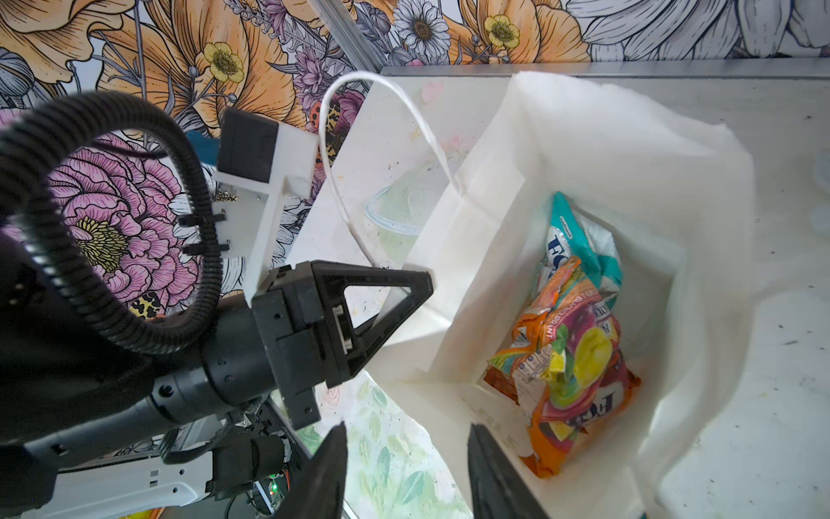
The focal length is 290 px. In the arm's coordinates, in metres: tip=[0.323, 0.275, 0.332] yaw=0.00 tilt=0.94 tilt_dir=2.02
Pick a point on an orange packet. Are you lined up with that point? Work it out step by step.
Orange packet: pixel (539, 450)
Going straight down, the gripper lands at: (538, 399)
Offset right in the picture ≈ 0.016 m
Offset up in the picture ≈ -0.027 m
Picture right, in the arm's axes = (cos(yaw), sin(yaw)) = (cos(0.00), sin(0.00)) = (1.000, 0.000)
Picture up, in the arm's axes = (-sin(yaw), cos(yaw)) = (0.000, 1.000)
Move = offset right · picture right + offset up · picture up = 0.016 · (1.000, 0.000) + (-0.027) · (0.000, 1.000) = (0.016, -0.027) m
New position = tip + move = (0.323, 0.275) + (0.016, -0.027) = (0.339, 0.248) m
Length of the move = √(0.016² + (-0.027)²) = 0.031 m
Lined up (within 0.02 m)? 0.031 ≥ 0.02, so no
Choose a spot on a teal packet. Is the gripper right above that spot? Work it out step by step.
Teal packet: pixel (584, 242)
Going straight down, the gripper lands at: (538, 399)
Offset right in the picture ≈ 0.074 m
Offset up in the picture ≈ 0.126 m
Picture right, in the arm's axes = (cos(yaw), sin(yaw)) = (cos(0.00), sin(0.00)) = (1.000, 0.000)
Picture up, in the arm's axes = (-sin(yaw), cos(yaw)) = (0.000, 1.000)
Move = offset right · picture right + offset up · picture up = 0.074 · (1.000, 0.000) + 0.126 · (0.000, 1.000) = (0.074, 0.126) m
New position = tip + move = (0.323, 0.275) + (0.074, 0.126) = (0.397, 0.401) m
Length of the move = √(0.074² + 0.126²) = 0.146 m
Lined up (within 0.02 m)? 0.146 ≥ 0.02, so no
